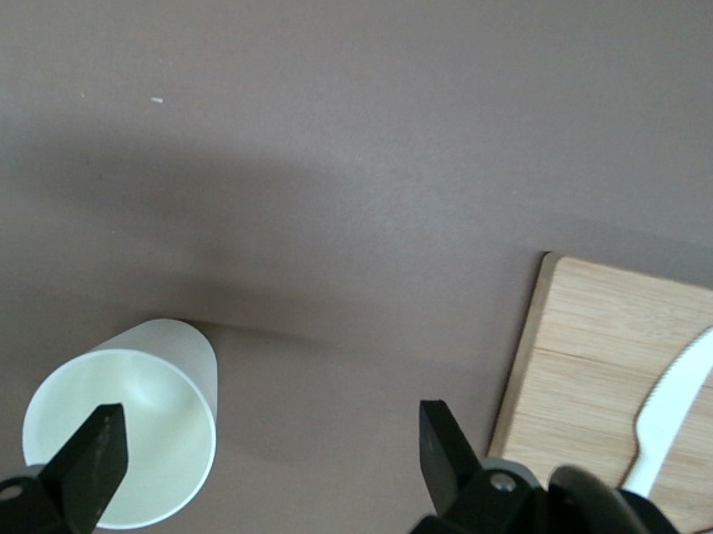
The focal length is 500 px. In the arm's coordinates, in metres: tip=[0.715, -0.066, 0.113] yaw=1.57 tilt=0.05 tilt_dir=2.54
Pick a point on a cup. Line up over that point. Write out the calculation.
Cup: at (163, 387)
Going straight down, the gripper lands at: (277, 322)
Offset right in the picture ≈ -0.063 m
Offset up in the picture ≈ -0.035 m
Picture right, in the arm's axes = (cos(yaw), sin(yaw)) = (cos(1.57), sin(1.57)) = (0.001, 1.000)
Picture up, in the arm's axes = (-sin(yaw), cos(yaw)) = (-1.000, 0.001)
Move = offset right × picture right + offset up × picture up = -0.063 × (0.001, 1.000) + (-0.035) × (-1.000, 0.001) = (0.035, -0.063) m
New position = tip + move = (0.715, -0.066) + (0.035, -0.063) = (0.750, -0.129) m
Length of the move = √(0.035² + (-0.063)²) = 0.072 m
Lined up to begin with (within 0.02 m)? 0.072 ≥ 0.02, so no
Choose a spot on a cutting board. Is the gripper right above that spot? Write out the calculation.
Cutting board: at (605, 327)
Going straight down, the gripper lands at: (277, 322)
Offset right in the picture ≈ 0.175 m
Offset up in the picture ≈ -0.003 m
Picture right, in the arm's axes = (cos(yaw), sin(yaw)) = (cos(1.57), sin(1.57)) = (0.001, 1.000)
Picture up, in the arm's axes = (-sin(yaw), cos(yaw)) = (-1.000, 0.001)
Move = offset right × picture right + offset up × picture up = 0.175 × (0.001, 1.000) + (-0.003) × (-1.000, 0.001) = (0.003, 0.175) m
New position = tip + move = (0.715, -0.066) + (0.003, 0.175) = (0.718, 0.109) m
Length of the move = √(0.003² + 0.175²) = 0.175 m
Lined up (within 0.02 m)? 0.175 ≥ 0.02, so no
